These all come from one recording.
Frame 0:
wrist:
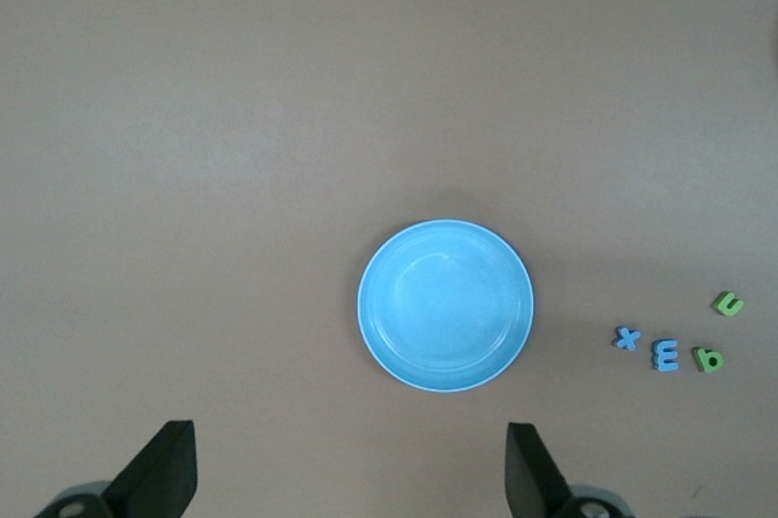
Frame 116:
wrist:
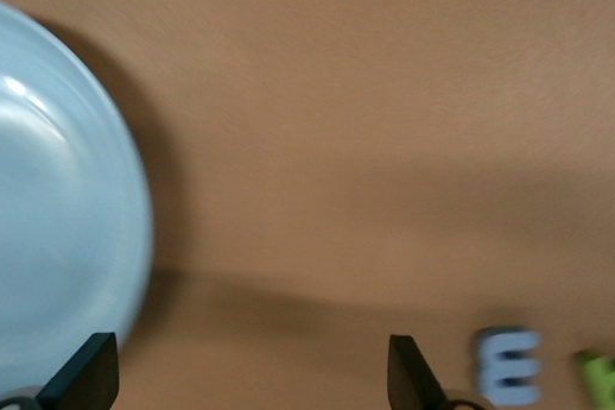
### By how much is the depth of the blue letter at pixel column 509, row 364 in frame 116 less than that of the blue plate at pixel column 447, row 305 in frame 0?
40.4 centimeters

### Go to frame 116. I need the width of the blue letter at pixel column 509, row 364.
About 2.8 centimeters

